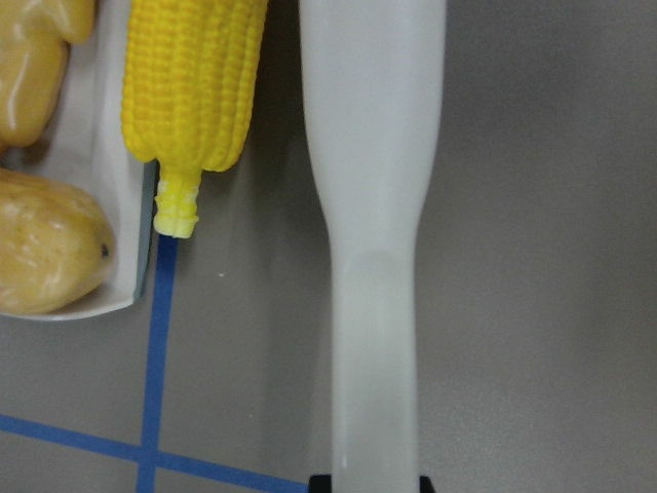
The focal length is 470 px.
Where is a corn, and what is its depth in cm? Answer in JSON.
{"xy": [192, 53], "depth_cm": 17.3}
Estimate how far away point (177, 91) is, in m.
0.175
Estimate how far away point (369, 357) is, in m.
0.120
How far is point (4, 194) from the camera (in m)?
0.188
